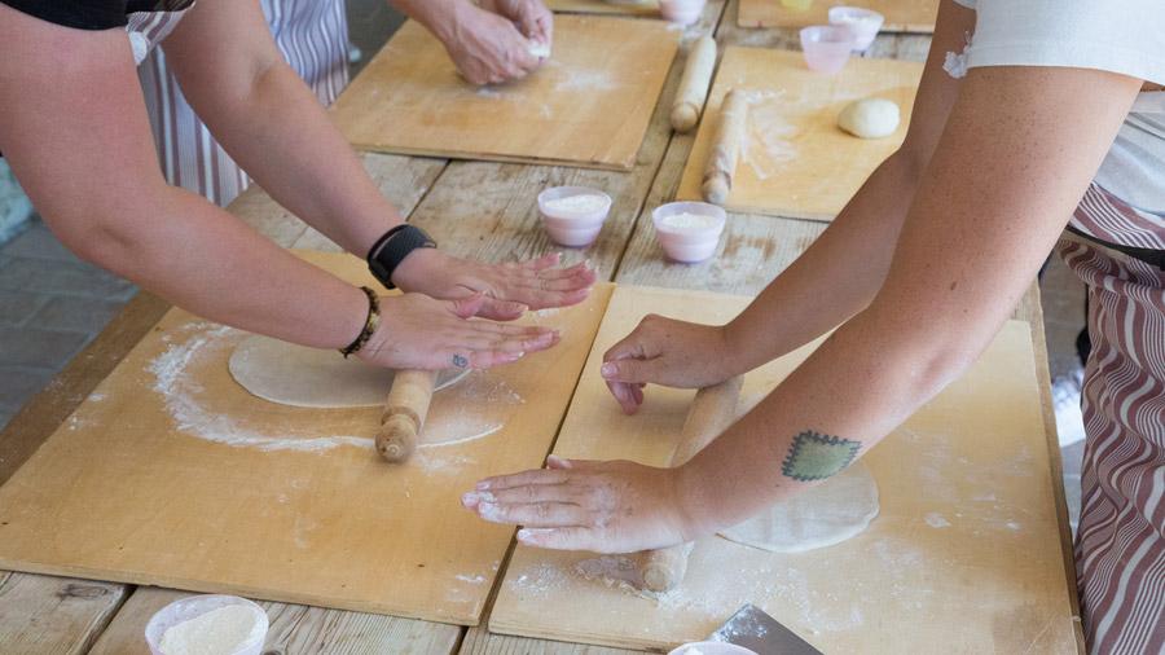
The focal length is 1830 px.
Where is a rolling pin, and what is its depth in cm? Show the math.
Location: (691, 443)
Opposite edges: (655, 590), (720, 383)
Span in pixels = sqrt((720 - 655)^2 + (590 - 383)^2) = 217 px
True span: about 20.1 cm
Distance from the camera = focal length * true span / span in pixels = 1830 * 20.1 / 217 = 169.5 cm
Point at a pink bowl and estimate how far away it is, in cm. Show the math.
Location: (572, 219)
Opposite edges: (539, 209), (606, 219)
Span in pixels = sqrt((606 - 539)^2 + (219 - 209)^2) = 68 px
True span: about 7.7 cm
Distance from the camera = focal length * true span / span in pixels = 1830 * 7.7 / 68 = 207.2 cm
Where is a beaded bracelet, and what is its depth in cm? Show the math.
Location: (366, 324)
Opposite edges: (347, 357), (376, 293)
Span in pixels = sqrt((376 - 347)^2 + (357 - 293)^2) = 70 px
True span: about 6.9 cm
Distance from the camera = focal length * true span / span in pixels = 1830 * 6.9 / 70 = 180.4 cm
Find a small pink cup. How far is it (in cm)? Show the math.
Location: (689, 234)
Opposite edges: (655, 228), (721, 232)
Span in pixels = sqrt((721 - 655)^2 + (232 - 228)^2) = 66 px
True span: about 7.3 cm
Distance from the camera = focal length * true span / span in pixels = 1830 * 7.3 / 66 = 202.4 cm
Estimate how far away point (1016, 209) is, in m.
1.33
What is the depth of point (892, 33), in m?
2.76
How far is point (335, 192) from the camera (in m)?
1.99
